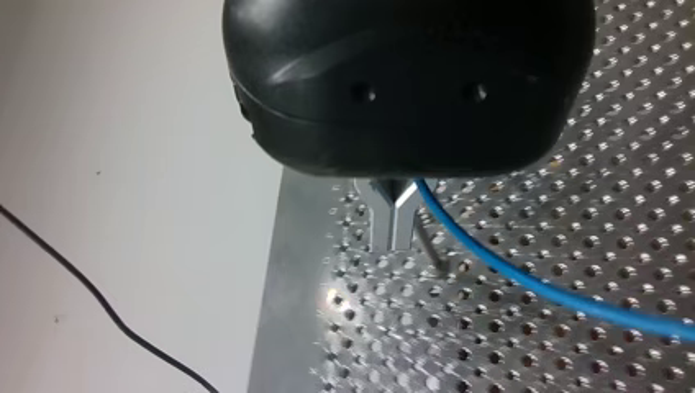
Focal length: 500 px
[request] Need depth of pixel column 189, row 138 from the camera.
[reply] 129.0 centimeters.
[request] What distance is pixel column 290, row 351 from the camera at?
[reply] 36.6 centimeters.
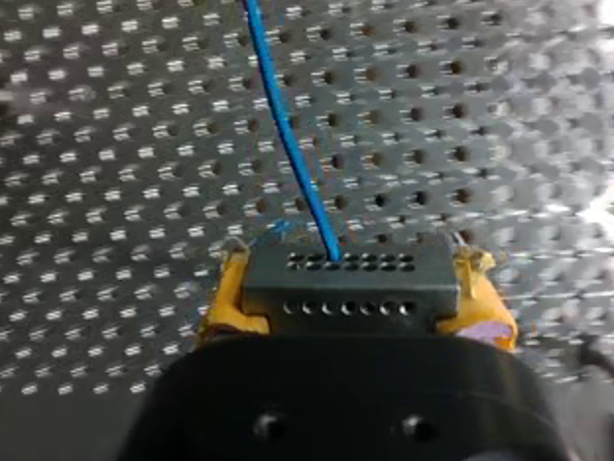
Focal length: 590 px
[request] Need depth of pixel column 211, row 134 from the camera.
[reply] 31.4 centimeters.
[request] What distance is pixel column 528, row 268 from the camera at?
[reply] 29.2 centimeters.
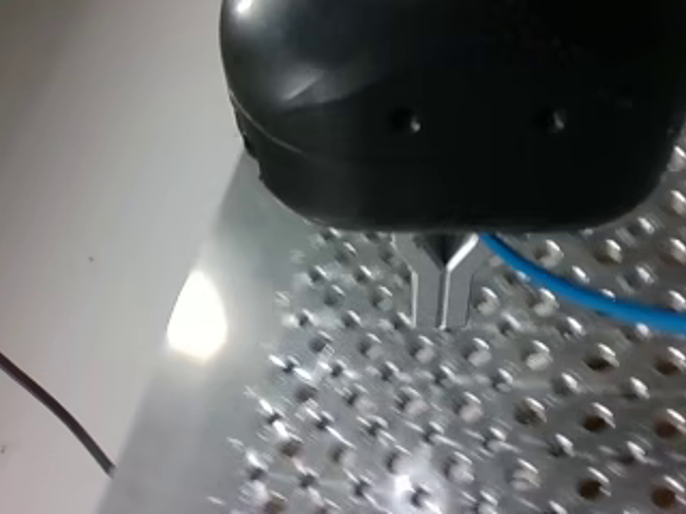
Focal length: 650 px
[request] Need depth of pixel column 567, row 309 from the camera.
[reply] 21.6 centimeters.
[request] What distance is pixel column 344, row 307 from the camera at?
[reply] 25.4 centimeters.
